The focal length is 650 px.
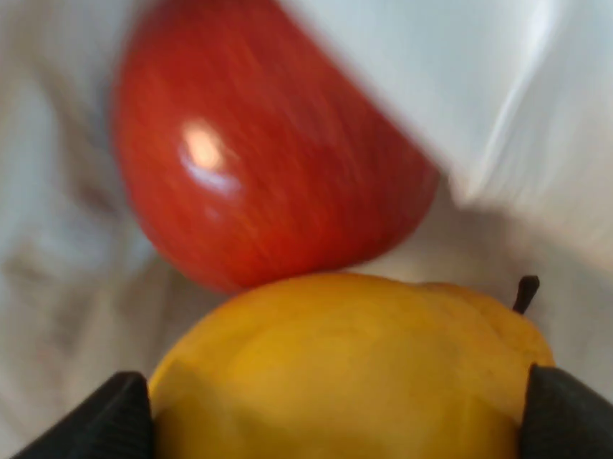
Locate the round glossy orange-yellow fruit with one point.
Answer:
[337,338]

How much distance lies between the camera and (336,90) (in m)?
0.134

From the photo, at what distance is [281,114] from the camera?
133mm

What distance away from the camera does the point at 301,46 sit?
5.25 inches

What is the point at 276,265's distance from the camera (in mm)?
145

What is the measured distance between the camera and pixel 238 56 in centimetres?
13.4

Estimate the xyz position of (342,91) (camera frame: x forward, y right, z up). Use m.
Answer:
(0.134, 0.007, 0.028)

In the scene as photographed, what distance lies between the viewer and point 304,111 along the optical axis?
0.437 ft

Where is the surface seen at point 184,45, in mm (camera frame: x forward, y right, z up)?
(138, -26, 39)

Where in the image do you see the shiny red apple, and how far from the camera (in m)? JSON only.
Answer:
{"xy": [257, 166], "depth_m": 0.135}

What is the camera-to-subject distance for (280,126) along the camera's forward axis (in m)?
0.133

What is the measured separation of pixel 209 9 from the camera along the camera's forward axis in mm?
136
